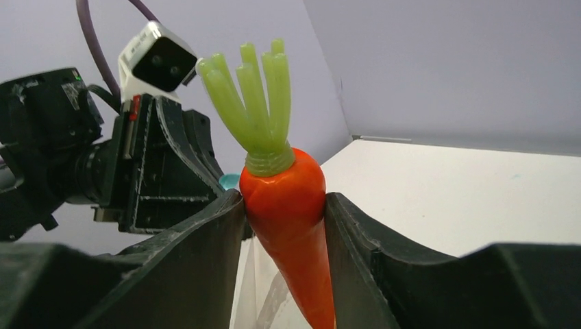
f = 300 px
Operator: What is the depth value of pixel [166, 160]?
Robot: 8.6 inches
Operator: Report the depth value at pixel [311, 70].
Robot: 33.1 inches
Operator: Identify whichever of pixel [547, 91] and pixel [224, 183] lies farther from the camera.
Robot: Pixel [547, 91]
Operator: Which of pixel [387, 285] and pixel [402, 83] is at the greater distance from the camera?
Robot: Pixel [402, 83]
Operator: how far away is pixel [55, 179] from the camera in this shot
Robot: 10.0 inches
